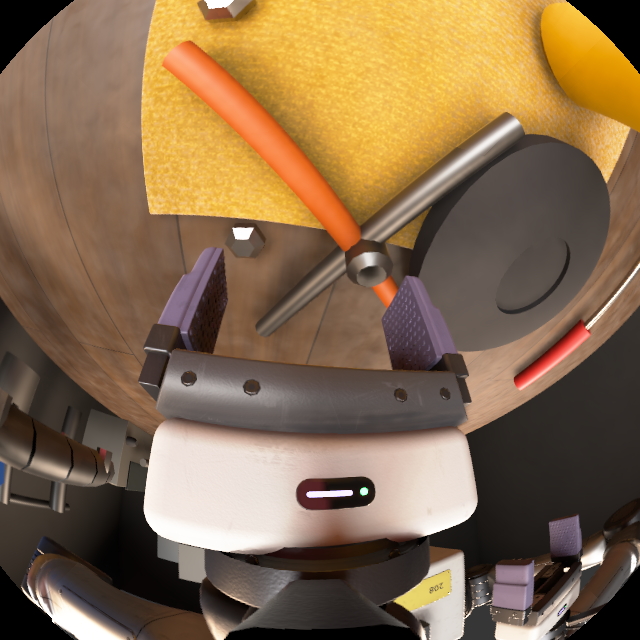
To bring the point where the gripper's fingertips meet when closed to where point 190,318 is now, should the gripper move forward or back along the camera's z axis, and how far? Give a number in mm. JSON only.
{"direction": "back", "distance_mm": 52}

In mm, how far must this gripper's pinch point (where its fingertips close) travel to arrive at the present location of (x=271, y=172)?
79

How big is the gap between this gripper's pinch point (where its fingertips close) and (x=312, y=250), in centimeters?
7.2

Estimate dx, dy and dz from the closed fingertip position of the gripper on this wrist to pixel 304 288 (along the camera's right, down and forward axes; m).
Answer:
(-0.009, -0.007, 0.062)

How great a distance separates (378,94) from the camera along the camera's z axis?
9.2 centimetres

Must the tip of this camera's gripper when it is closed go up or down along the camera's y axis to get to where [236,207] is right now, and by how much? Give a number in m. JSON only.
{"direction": "up", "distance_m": 0.059}

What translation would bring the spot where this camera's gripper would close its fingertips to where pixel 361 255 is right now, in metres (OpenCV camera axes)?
(0.030, -0.022, 0.016)

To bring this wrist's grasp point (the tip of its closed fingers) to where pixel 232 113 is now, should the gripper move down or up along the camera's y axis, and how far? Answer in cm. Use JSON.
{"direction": "up", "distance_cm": 8.2}

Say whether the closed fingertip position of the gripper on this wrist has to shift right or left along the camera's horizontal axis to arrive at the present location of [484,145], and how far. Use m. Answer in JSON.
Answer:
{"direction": "right", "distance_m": 0.097}

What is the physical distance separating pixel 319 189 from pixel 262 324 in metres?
0.147

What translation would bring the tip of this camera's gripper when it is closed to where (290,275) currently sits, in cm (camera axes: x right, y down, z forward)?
(-2.2, -2.1, 8.1)

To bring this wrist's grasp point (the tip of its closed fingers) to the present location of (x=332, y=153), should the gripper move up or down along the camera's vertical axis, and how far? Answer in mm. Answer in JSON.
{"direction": "up", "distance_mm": 83}

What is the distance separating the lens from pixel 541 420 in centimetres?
154.5

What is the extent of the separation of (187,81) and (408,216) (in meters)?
0.147

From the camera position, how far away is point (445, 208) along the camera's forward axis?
13.4 centimetres

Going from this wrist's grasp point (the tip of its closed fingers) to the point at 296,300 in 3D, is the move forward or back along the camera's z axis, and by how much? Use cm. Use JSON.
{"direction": "forward", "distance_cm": 7.2}

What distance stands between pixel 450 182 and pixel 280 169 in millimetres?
97

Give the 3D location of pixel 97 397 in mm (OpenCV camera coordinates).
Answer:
(-718, 250, 523)

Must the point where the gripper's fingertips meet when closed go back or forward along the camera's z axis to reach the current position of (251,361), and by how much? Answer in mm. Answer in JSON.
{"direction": "back", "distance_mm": 64}

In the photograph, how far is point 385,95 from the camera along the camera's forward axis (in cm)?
9.3
